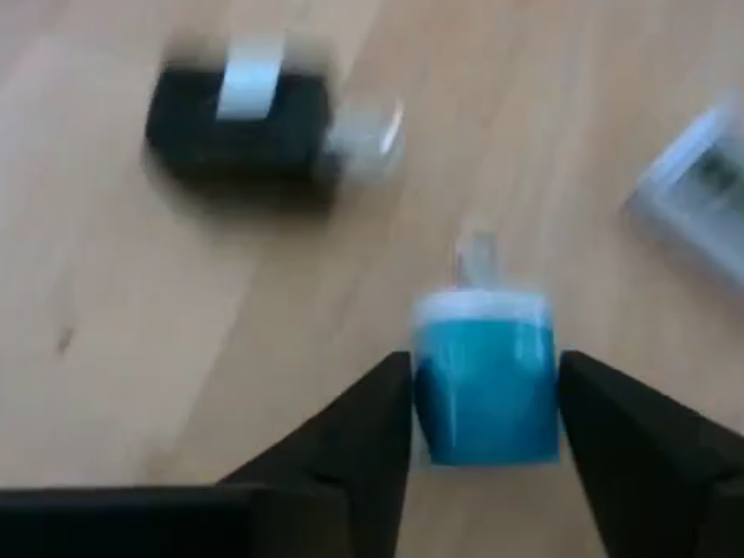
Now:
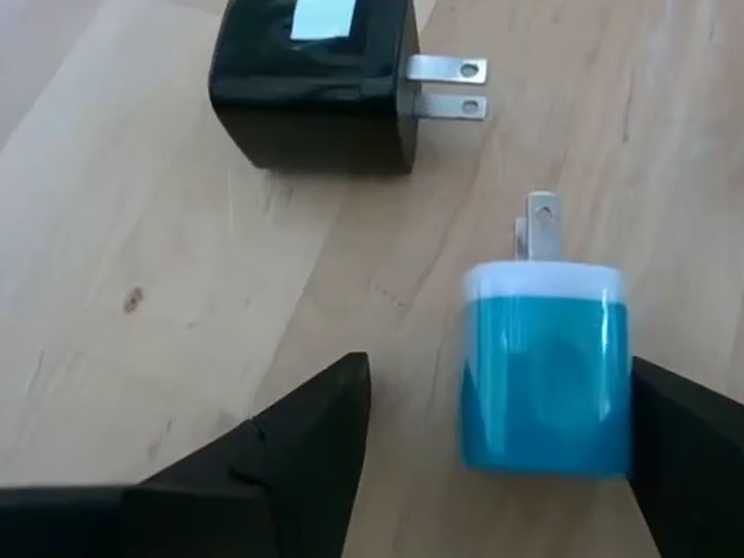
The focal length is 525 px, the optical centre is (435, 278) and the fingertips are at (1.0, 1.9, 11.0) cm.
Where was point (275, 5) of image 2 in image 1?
[202, 85]
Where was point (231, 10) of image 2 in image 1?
[161, 83]
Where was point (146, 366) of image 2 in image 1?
[78, 395]
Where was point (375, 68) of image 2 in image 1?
[297, 140]
